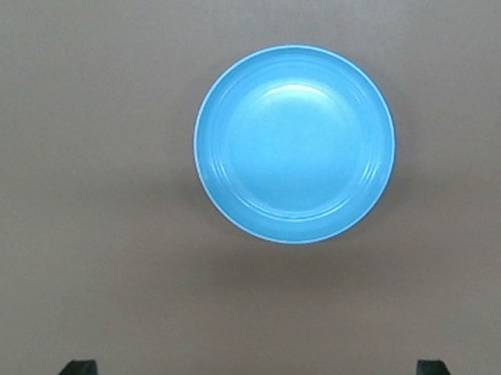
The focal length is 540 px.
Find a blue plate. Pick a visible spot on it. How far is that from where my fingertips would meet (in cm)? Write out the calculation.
Where the fingertips would meet: at (258, 372), depth ≈ 16.4 cm
Blue plate: at (295, 143), depth ≈ 54.8 cm
Ahead = object depth - fingertip depth = 54.8 - 16.4 = 38.4 cm
Right of the fingertips ≈ 1.4 cm
Down from the fingertips ≈ -8.7 cm
Distance = √(ahead² + right² + down²) = √(38.4² + 1.4² + (-8.7)²) = 39.4 cm
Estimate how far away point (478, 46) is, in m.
0.535
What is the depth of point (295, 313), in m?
0.587
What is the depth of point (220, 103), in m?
0.534
